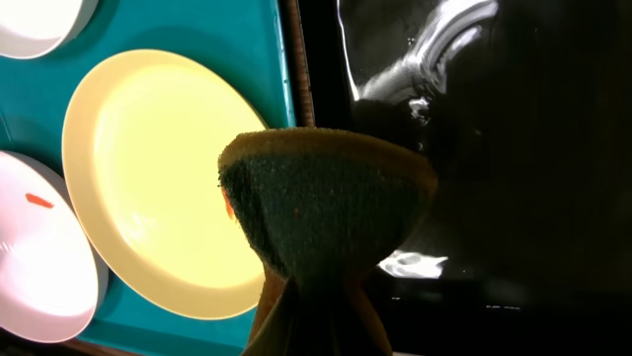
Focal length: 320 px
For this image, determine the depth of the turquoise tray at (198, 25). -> 191mm
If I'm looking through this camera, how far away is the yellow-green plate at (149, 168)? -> 233mm
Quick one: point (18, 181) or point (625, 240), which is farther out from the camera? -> point (18, 181)
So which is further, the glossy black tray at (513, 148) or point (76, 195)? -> point (76, 195)
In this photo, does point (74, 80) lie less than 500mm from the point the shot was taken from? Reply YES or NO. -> YES
